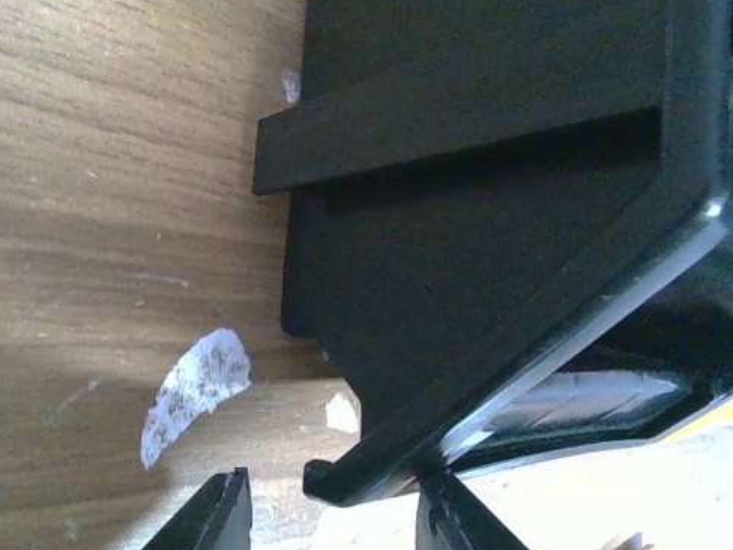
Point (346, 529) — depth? Roughly 5.0 in
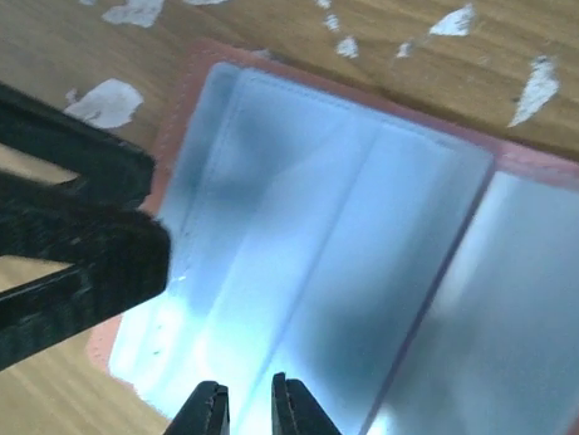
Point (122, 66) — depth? Roughly 6.0 in
